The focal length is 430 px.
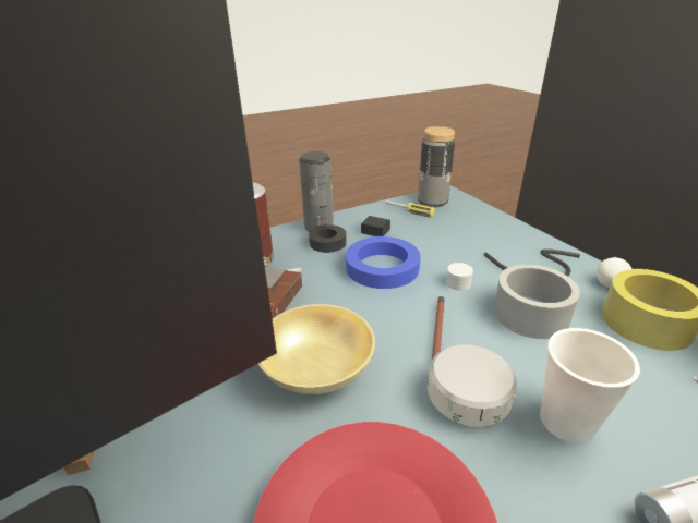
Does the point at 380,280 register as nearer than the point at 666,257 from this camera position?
Yes

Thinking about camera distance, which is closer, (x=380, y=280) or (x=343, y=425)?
(x=343, y=425)

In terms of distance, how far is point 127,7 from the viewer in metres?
0.19

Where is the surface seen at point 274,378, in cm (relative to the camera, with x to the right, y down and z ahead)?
(-7.3, 11.5, 42.2)

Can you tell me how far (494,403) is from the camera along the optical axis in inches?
15.69

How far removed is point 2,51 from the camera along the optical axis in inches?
6.63

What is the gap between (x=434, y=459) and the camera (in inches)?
14.75

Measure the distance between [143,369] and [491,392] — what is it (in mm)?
303

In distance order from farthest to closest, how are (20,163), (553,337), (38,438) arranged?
(553,337), (38,438), (20,163)

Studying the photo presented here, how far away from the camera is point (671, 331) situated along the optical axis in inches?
19.09

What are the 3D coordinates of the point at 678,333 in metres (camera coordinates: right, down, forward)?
(0.373, 0.082, 0.485)

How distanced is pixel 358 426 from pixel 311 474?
0.06 m

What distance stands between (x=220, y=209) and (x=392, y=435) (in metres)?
0.26

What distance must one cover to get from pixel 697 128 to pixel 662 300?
0.37 m

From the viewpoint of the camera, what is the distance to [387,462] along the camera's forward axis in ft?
1.24

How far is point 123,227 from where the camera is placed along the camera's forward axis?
22.5 cm

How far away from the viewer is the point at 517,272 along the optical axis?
0.57 meters
